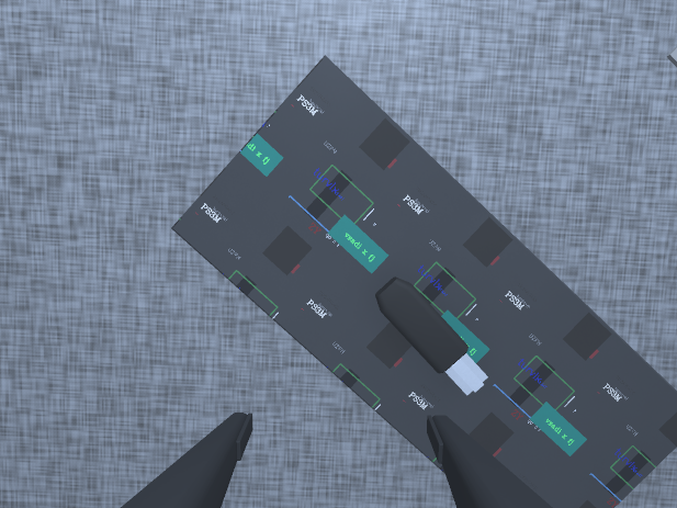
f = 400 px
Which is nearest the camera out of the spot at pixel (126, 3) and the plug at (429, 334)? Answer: The plug at (429, 334).
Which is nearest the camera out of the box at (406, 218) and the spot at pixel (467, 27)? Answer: The box at (406, 218).
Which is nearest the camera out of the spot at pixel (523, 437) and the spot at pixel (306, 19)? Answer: The spot at pixel (523, 437).
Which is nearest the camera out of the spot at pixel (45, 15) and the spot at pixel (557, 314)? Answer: The spot at pixel (557, 314).
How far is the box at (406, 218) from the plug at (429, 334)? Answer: It comes to 4.8 cm.
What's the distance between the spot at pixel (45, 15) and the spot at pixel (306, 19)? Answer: Around 13.6 cm.
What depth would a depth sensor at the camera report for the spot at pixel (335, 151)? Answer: Looks like 16.5 cm.
